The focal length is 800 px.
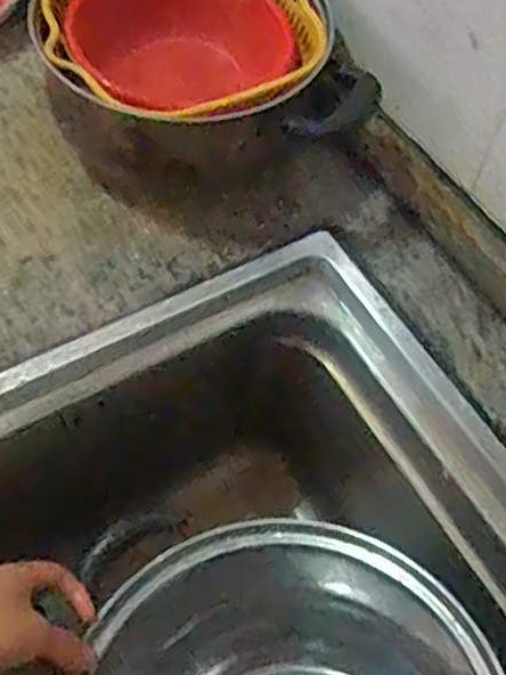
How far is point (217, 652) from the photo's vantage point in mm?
652

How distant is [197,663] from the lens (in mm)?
647

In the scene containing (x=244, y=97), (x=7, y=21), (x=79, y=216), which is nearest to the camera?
(x=244, y=97)

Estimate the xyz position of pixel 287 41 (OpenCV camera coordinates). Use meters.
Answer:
(0.031, -0.258, 0.680)

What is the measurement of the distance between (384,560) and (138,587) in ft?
0.57

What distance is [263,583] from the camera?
2.063 ft

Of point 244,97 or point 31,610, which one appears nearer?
point 31,610

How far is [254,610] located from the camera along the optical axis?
641 millimetres

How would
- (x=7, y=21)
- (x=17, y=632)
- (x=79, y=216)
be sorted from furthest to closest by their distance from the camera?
(x=7, y=21) > (x=79, y=216) > (x=17, y=632)

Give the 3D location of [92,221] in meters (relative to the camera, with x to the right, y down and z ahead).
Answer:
(-0.133, -0.096, 0.655)

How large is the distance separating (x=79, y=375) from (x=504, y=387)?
0.999ft

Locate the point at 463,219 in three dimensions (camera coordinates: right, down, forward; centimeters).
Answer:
(16.2, -9.2, 62.3)

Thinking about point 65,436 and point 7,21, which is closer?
point 65,436

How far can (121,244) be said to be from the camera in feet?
2.11

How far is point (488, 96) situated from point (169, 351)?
0.969 ft

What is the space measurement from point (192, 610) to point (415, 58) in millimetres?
452

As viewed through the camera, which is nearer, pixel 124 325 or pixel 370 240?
pixel 124 325

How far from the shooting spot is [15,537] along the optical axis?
60.9 centimetres

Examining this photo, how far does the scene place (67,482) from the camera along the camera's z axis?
24.12 inches

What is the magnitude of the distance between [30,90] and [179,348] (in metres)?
0.30

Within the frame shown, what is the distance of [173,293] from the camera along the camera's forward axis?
61.3cm

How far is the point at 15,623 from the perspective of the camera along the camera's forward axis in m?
0.49

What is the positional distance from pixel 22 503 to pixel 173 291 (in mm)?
191
